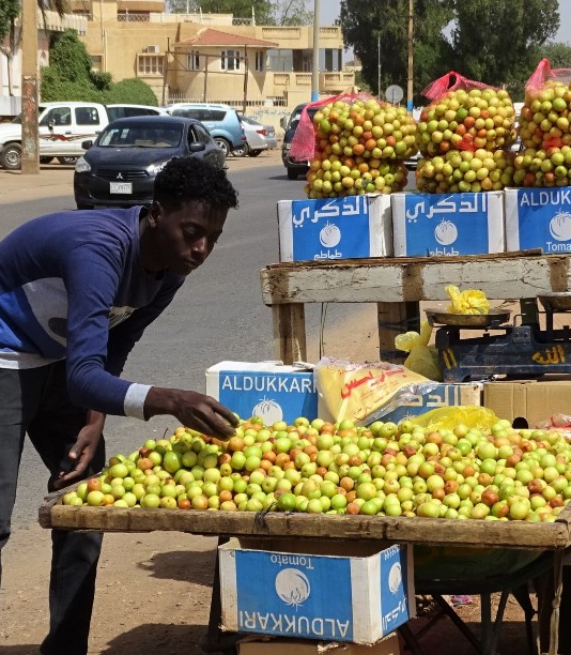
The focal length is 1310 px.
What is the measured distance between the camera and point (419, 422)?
4.67 m

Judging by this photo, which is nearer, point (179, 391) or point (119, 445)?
point (179, 391)

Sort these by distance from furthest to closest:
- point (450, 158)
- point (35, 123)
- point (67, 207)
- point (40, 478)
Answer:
point (35, 123) > point (67, 207) > point (40, 478) > point (450, 158)

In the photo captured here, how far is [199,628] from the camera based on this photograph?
534 centimetres

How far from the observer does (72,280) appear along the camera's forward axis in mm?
3917

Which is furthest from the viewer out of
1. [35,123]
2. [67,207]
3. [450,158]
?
[35,123]

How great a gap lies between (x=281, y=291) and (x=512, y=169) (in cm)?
113

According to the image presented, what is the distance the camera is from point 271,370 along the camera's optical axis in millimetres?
5214

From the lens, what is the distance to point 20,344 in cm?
418

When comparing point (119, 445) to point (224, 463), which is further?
point (119, 445)

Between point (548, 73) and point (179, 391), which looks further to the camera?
point (548, 73)

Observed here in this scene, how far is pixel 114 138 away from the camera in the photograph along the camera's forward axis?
23254 millimetres

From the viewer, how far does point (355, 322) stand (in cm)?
1299

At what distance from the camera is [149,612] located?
5.50 meters

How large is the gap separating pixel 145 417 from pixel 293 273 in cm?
204

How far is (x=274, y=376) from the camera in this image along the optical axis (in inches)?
203

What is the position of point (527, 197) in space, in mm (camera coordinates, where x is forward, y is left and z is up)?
(5508, -1016, 545)

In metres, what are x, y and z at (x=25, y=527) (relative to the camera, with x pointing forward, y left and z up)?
(6.59, 1.31, -1.00)

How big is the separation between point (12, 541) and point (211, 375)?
5.72 feet

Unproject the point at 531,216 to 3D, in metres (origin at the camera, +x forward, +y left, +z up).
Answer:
(5.51, -1.04, 0.46)

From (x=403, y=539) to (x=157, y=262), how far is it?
45.2 inches

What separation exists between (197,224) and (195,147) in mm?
19611

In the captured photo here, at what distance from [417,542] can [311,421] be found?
1.34 m
